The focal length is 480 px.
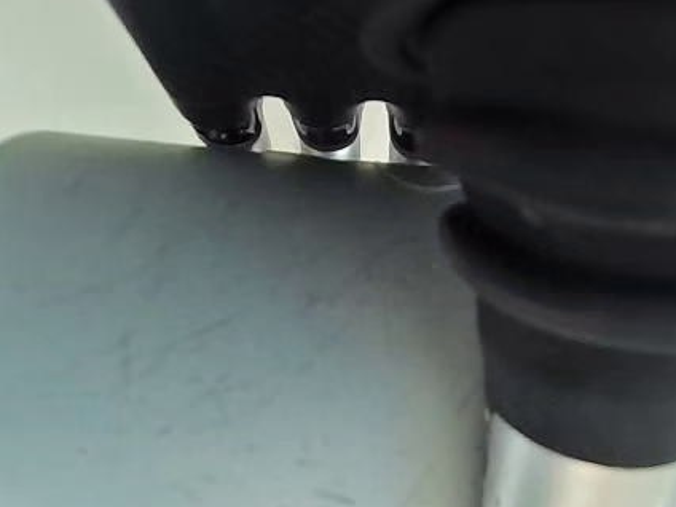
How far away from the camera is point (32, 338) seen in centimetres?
8.7

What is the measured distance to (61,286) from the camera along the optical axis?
89mm

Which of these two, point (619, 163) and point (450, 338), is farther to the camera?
point (450, 338)

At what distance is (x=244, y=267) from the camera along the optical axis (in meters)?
0.086

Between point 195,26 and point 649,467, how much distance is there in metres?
0.082

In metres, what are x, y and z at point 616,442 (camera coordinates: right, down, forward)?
(0.035, 0.024, 0.055)

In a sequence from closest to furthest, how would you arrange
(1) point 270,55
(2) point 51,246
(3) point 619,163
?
(3) point 619,163 < (1) point 270,55 < (2) point 51,246

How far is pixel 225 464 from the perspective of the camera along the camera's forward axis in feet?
0.269

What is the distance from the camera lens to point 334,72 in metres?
0.068

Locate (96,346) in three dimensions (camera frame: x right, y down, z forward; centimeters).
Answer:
(-3.8, 1.5, 8.5)

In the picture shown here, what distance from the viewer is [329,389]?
8.1 cm

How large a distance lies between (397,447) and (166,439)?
0.037 m

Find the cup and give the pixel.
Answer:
(185, 365)

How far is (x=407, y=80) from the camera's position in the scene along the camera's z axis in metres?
0.061

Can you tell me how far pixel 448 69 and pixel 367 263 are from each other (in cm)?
4.1

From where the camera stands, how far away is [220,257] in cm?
8.7

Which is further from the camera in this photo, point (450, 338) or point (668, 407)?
point (450, 338)

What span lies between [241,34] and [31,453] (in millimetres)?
72
